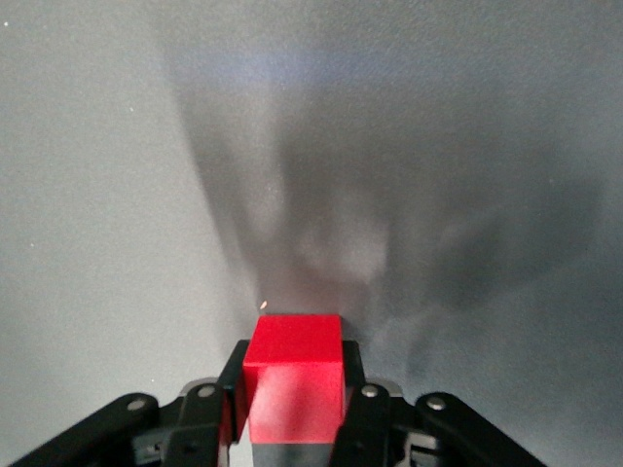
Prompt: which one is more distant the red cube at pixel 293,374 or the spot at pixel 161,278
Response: The spot at pixel 161,278

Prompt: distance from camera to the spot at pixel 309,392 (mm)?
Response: About 127 millimetres

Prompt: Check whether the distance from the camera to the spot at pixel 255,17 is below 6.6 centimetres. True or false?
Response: False

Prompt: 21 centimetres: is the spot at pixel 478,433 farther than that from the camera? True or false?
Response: False

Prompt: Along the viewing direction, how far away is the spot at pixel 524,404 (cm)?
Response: About 16.7 centimetres

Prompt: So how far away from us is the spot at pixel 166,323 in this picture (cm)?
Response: About 17.5 centimetres

